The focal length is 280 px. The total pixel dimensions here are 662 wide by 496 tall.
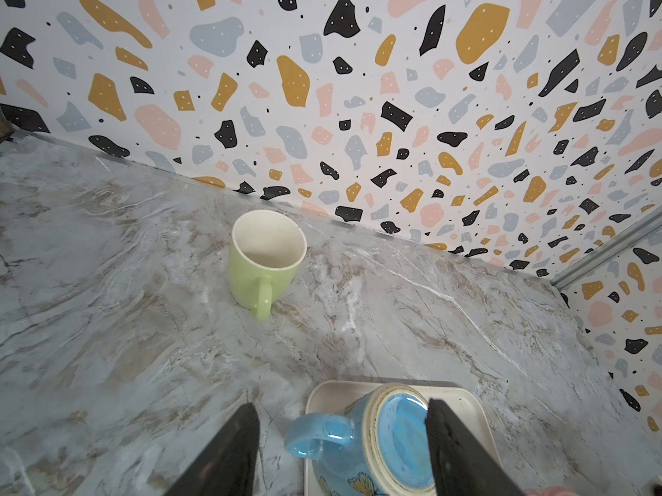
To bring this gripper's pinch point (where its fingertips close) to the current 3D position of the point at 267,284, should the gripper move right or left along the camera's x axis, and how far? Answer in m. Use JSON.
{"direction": "left", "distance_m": 0.069}

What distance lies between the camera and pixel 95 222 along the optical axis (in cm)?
36.5

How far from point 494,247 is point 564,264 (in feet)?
0.820

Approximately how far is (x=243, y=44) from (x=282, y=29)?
0.052 meters

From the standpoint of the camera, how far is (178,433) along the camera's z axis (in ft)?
0.868

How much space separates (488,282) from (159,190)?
2.158ft

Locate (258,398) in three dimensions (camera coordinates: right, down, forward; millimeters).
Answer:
(-79, 156, 307)

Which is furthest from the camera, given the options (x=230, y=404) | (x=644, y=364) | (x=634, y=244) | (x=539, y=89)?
(x=634, y=244)

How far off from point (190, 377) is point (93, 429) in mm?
79

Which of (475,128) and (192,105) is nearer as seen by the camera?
(192,105)

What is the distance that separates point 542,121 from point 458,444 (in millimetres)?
561

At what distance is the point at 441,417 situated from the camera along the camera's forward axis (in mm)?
78

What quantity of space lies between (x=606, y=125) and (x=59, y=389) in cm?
81.1

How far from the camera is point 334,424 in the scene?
0.223 meters

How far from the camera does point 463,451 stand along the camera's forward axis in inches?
2.56

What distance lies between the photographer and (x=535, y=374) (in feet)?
1.616

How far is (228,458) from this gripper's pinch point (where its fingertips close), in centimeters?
3.7

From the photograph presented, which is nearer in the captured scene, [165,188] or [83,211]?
[83,211]

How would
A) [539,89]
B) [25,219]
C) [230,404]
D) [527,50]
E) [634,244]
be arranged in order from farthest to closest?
[634,244] > [539,89] > [527,50] > [25,219] > [230,404]

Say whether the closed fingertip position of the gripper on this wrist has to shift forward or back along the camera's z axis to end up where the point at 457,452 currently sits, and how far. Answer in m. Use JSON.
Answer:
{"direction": "back", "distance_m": 0.026}

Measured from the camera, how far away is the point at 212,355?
1.040 ft

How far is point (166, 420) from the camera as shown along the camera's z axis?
0.878 ft

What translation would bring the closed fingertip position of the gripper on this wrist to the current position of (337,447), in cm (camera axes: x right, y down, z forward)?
(0.2, 10.4, 13.9)

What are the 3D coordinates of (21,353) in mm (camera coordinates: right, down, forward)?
(-278, 89, 263)

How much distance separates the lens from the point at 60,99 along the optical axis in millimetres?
401

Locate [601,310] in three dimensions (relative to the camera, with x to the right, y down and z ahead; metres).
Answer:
(0.699, 0.151, 0.675)

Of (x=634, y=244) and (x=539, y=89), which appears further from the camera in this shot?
(x=634, y=244)
